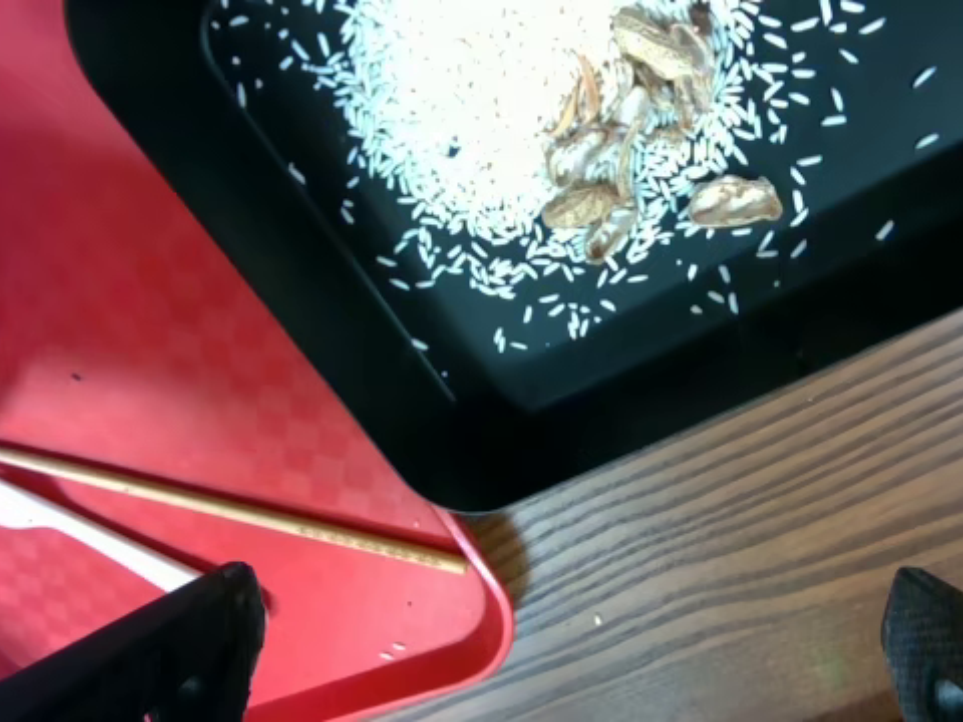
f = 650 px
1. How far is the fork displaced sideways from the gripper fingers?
0.248 m left
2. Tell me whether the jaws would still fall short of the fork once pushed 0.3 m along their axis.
no
